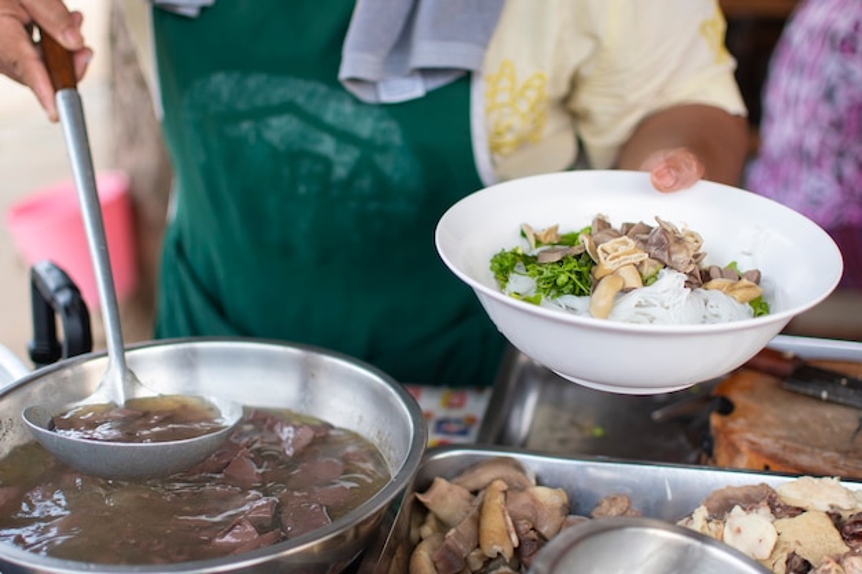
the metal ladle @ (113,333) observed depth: 0.724 meters
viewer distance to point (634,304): 0.655 meters
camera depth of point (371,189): 1.022 meters
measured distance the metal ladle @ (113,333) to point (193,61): 0.348 meters
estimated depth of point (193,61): 1.005 meters
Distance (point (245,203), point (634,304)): 0.475 meters
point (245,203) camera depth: 1.047 meters
